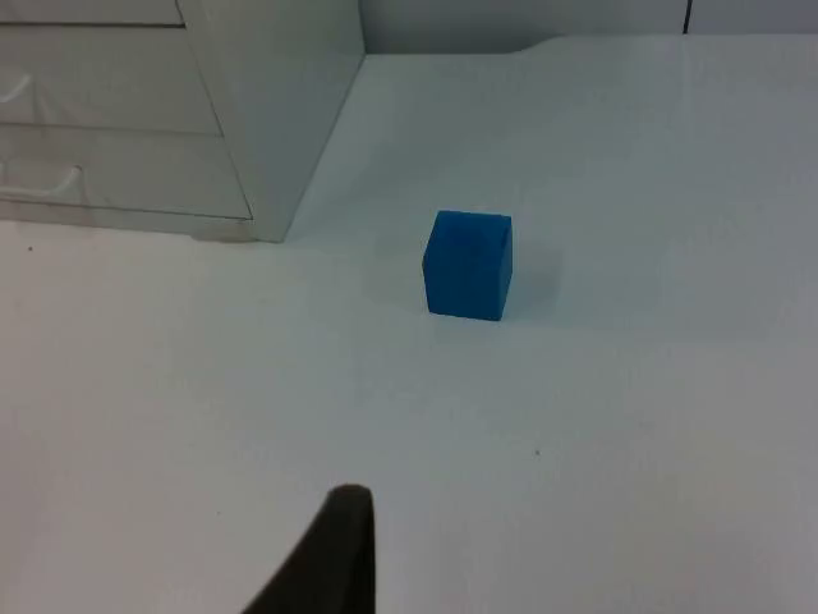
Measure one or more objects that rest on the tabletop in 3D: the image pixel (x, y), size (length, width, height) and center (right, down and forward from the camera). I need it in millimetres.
- blue cube: [468, 256]; [52, 46, 55]; [41, -24, 512] mm

